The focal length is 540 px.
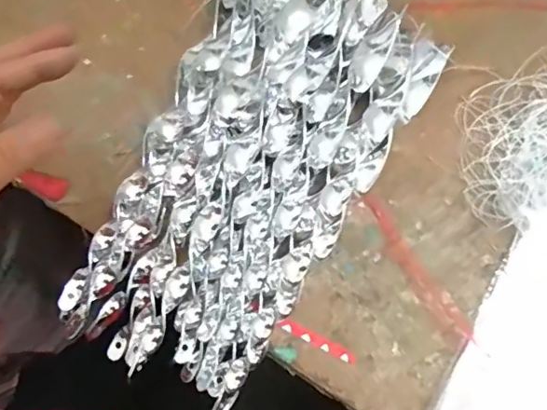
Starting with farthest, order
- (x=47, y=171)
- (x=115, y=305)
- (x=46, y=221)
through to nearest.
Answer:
(x=46, y=221) → (x=47, y=171) → (x=115, y=305)

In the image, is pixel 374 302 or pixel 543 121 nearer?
pixel 374 302

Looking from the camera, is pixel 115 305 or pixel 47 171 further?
pixel 47 171

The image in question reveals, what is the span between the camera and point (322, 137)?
0.362 metres

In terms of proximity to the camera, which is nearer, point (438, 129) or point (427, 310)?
point (427, 310)

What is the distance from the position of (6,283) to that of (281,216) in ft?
1.635

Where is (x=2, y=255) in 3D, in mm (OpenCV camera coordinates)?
(-331, 62, 635)

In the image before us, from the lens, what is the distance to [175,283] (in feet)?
1.034

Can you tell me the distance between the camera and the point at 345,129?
0.364 m

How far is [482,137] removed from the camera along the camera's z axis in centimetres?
38.2

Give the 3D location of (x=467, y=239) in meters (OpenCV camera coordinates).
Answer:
(0.125, 0.022, 0.355)

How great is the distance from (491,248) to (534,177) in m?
0.057

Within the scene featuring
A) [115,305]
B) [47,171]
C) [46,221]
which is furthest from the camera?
[46,221]

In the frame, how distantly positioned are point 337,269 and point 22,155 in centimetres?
19.9

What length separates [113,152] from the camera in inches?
15.11

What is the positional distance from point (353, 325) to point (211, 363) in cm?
9.0

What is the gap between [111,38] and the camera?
43.0 cm

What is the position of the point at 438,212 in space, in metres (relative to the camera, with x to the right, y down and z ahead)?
(0.109, 0.005, 0.364)

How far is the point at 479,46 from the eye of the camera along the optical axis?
0.422m

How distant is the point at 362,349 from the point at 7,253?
0.497 metres

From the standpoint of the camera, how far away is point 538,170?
0.365 meters

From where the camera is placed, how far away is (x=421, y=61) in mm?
391

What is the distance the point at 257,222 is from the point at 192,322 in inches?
2.93
